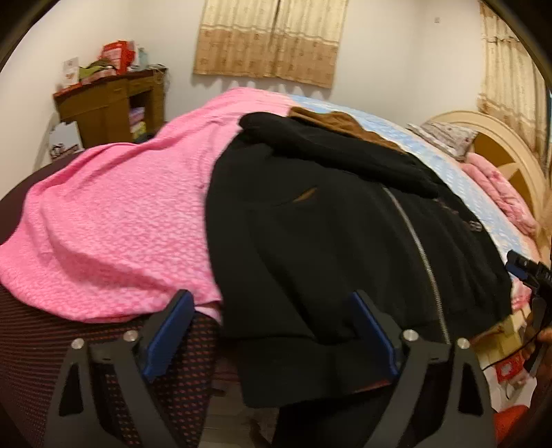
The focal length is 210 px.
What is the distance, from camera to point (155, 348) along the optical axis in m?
0.065

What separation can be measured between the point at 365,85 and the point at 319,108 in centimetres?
156.6

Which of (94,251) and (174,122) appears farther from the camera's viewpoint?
(174,122)

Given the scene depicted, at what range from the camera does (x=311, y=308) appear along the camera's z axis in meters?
0.133

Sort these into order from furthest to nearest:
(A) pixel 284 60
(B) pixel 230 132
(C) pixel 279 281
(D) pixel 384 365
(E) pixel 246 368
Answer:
(A) pixel 284 60 → (B) pixel 230 132 → (C) pixel 279 281 → (E) pixel 246 368 → (D) pixel 384 365

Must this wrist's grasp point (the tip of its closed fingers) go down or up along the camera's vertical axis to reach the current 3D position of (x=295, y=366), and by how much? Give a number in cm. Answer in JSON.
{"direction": "down", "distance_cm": 3.9}

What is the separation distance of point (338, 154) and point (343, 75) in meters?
2.253

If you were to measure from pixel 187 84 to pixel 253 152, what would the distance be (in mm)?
2261

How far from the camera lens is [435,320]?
129mm

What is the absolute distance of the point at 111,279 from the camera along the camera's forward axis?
0.112 m

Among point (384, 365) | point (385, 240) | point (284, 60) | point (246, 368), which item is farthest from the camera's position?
point (284, 60)

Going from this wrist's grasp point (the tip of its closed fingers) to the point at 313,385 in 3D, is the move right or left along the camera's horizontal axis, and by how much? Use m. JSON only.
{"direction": "right", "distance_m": 0.026}

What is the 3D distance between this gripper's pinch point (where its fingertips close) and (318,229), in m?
0.084

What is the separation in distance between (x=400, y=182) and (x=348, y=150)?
0.098 meters

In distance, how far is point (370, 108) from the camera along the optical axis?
1.914m

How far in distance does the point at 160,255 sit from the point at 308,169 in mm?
198

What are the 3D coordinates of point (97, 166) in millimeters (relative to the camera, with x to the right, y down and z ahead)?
(-233, -95, 207)

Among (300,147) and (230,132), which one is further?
(230,132)

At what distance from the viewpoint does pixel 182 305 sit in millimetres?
98

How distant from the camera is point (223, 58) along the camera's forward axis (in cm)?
151.1

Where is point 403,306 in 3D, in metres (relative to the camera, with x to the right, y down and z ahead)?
(0.113, 0.060, 0.145)

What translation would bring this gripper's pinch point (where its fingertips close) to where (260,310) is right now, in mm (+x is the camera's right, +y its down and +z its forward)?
(-4, 11, -7)

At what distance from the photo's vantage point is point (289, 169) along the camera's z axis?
9.84 inches

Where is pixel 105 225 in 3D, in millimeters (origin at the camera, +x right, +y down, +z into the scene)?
(-141, -9, 142)

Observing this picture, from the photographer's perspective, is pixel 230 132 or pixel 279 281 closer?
pixel 279 281

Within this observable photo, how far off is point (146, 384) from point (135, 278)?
0.086 m

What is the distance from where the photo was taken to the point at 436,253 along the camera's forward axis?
7.41 inches
